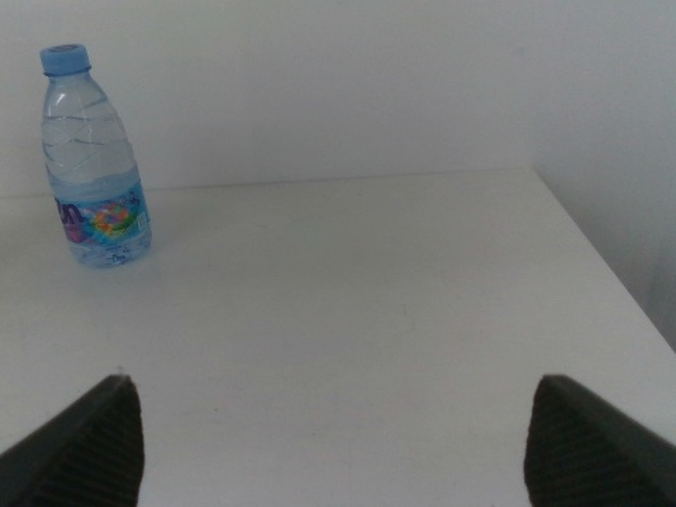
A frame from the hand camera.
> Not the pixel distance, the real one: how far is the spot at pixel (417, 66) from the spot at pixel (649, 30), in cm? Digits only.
21.0
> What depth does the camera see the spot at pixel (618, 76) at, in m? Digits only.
0.620
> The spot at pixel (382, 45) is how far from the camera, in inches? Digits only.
23.1
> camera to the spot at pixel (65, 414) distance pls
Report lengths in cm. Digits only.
9.6
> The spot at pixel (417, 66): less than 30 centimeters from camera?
No.
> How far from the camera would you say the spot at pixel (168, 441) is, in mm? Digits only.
341
